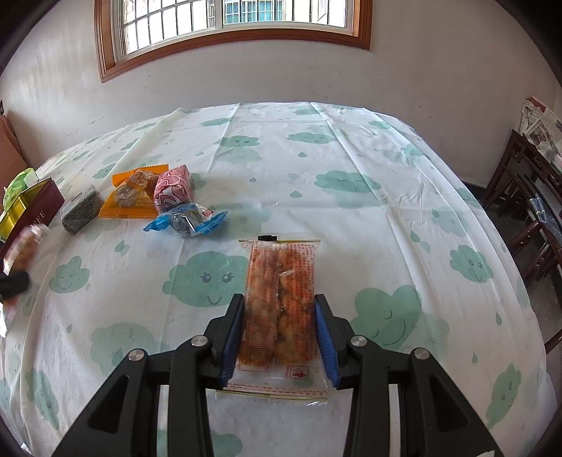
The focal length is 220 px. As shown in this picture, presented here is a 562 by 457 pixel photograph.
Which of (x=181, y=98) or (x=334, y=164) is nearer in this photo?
(x=334, y=164)

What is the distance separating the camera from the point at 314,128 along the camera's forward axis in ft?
1.042

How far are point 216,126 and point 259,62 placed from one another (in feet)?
2.691

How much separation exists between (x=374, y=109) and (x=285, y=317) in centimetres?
126.4

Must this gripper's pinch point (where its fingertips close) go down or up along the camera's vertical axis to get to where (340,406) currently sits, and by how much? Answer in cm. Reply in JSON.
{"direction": "down", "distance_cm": 5.1}

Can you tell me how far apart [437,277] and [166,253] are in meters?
0.218

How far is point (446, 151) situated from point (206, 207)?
1.630 meters

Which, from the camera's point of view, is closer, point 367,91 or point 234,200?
point 234,200

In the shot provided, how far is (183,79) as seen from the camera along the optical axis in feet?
2.693

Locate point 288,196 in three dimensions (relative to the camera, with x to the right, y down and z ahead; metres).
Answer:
(0.010, -0.043, 0.197)

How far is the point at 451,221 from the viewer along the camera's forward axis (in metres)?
0.180

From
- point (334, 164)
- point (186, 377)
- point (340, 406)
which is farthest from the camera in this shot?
point (334, 164)

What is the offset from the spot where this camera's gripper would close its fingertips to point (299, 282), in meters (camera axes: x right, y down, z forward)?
(0.011, -0.015, -0.012)

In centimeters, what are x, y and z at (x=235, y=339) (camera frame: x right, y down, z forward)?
(-1.8, 4.1, 8.6)

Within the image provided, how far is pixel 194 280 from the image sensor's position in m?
0.140

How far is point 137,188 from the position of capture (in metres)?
0.175

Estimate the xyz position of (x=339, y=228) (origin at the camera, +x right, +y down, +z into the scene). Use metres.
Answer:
(0.051, -0.012, 0.171)

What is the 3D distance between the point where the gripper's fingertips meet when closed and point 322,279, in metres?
0.034

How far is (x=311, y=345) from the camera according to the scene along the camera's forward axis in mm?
101

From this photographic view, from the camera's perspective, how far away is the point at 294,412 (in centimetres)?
8.7

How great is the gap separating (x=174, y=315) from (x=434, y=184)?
0.319 metres

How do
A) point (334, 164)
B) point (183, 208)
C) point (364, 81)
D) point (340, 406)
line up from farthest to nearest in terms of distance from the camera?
point (364, 81) → point (334, 164) → point (183, 208) → point (340, 406)

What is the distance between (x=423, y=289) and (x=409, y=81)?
4.238ft

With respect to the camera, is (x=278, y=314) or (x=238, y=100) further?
(x=238, y=100)

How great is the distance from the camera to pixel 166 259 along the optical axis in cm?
15.1

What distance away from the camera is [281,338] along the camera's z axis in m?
0.102

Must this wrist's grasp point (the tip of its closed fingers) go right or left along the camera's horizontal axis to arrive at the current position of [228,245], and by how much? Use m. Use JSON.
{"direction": "left", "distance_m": 0.037}
